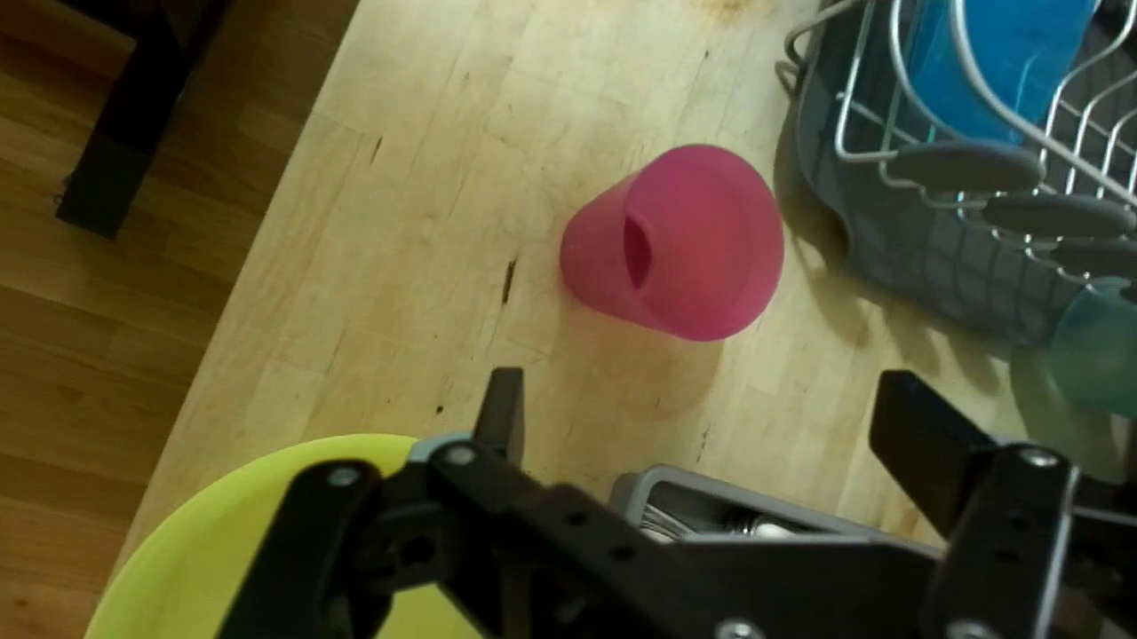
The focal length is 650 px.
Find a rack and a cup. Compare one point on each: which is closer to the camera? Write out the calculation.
Rack: at (966, 169), depth ≈ 26.3 cm
Cup: at (672, 243), depth ≈ 32.7 cm
Depths: 26.3 < 32.7
Closer: rack
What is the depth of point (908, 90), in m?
0.289
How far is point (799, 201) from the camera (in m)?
0.379
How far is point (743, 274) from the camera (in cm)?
27.5
